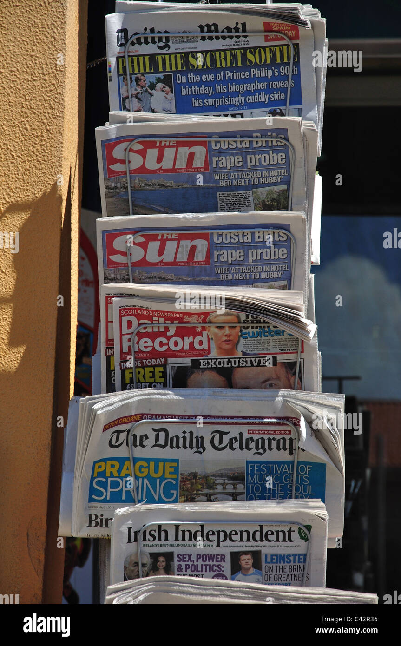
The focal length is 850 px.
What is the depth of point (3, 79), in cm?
134.7
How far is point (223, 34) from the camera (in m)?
1.26
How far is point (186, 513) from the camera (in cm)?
113.4
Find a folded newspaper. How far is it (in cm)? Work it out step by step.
Location: (206, 450)
Edge pixels: (76, 458), (341, 444)
Apparent span = sqrt((341 - 76)^2 + (458 - 444)^2) = 265 px
Physical span ≈ 37.0 cm
Depth = focal length * physical span / apparent span = 850 * 37.0 / 265 = 118.7 cm
